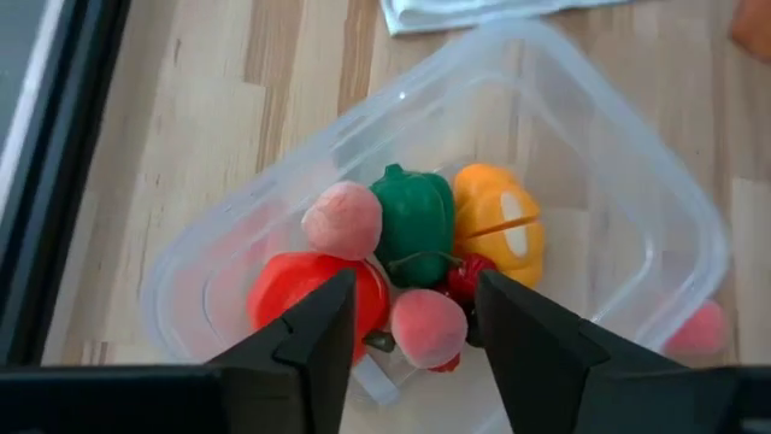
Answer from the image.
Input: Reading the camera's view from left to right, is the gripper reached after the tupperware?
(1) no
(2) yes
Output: 1
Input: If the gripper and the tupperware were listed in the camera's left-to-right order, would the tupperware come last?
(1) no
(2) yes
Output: 2
